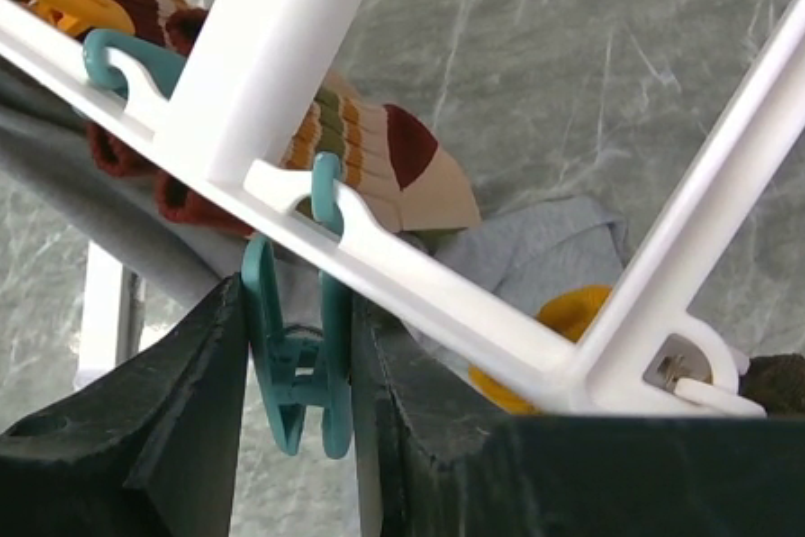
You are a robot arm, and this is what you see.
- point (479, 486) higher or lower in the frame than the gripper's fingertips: lower
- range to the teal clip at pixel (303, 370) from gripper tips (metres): 0.015
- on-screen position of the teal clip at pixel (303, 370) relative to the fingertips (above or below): below
